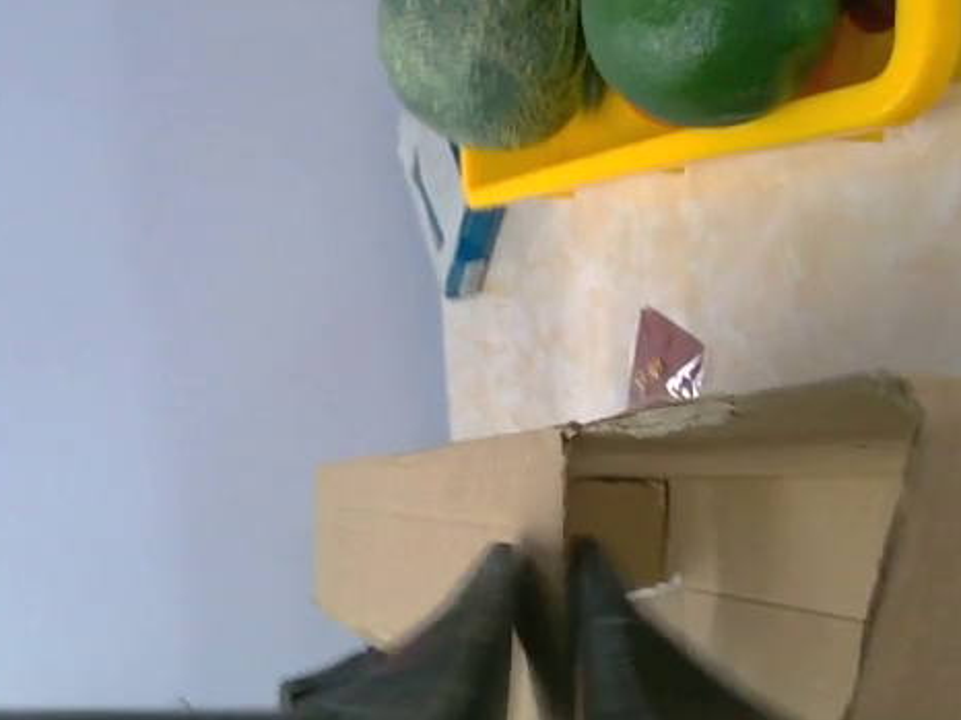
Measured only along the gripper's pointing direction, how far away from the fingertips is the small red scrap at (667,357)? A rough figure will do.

24 cm.

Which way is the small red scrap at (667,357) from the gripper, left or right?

Right.

